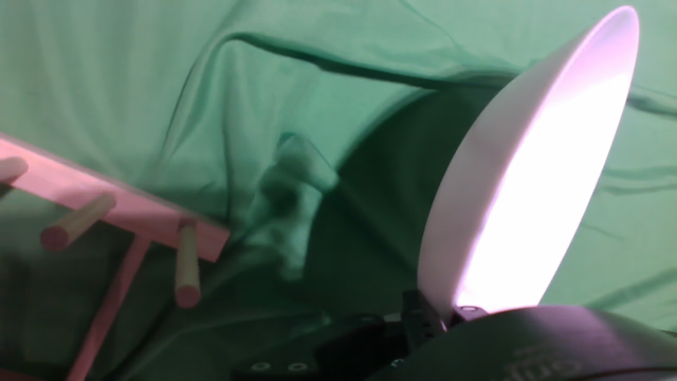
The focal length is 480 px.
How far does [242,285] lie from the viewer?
0.944 feet

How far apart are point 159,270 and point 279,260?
0.07 metres

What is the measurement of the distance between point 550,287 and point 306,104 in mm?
238

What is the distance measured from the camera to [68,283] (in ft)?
0.84

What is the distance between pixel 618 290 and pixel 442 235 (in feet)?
1.05

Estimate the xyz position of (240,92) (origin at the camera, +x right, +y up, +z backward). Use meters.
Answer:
(-0.059, 0.057, -0.272)

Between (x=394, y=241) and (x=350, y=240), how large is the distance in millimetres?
31

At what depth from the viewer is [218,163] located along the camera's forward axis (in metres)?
0.28

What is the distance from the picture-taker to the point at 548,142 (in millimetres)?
217

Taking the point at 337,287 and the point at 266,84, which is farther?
the point at 337,287

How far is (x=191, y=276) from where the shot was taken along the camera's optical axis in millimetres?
182

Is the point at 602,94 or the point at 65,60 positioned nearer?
the point at 602,94

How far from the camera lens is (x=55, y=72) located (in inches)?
9.63

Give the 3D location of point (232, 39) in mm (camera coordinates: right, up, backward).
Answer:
(-61, 82, -257)

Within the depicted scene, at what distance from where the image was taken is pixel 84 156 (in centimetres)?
25.3

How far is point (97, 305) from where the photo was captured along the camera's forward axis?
262 mm

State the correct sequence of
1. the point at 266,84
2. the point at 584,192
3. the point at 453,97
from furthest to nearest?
the point at 453,97 → the point at 266,84 → the point at 584,192

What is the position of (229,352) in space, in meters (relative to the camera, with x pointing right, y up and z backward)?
(-0.071, -0.097, -0.291)

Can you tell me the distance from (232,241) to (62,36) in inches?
5.44

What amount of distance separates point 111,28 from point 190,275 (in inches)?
5.86

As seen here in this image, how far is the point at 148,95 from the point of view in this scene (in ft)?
0.85

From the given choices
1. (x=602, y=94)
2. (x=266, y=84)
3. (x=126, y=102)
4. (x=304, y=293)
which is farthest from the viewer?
(x=304, y=293)

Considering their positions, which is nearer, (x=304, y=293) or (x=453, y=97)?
(x=304, y=293)
